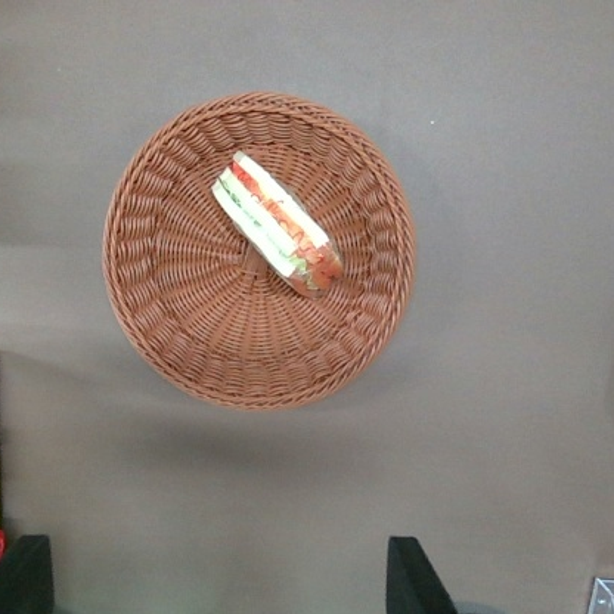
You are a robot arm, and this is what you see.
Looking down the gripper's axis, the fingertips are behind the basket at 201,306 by 44.1 cm.
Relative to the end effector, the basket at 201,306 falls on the left.
